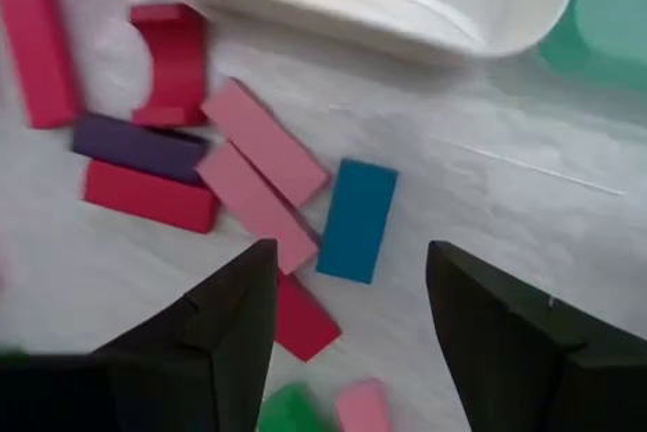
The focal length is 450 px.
Input: Sweeping the gripper from the image's right edge toward its left edge, which object does it meet first, the blue block at column 365, row 181 or the purple block at column 161, row 153?
Output: the blue block
Input: Trading the positions of the purple block at column 161, row 153 and the green block at column 282, row 409, which of them, the purple block at column 161, row 153 or the green block at column 282, row 409, moves to the right?
Output: the purple block
Input: If a printer prints this photo starting from its bottom edge, which of the purple block at column 161, row 153 or the green block at column 282, row 409 gets printed first?
Output: the green block
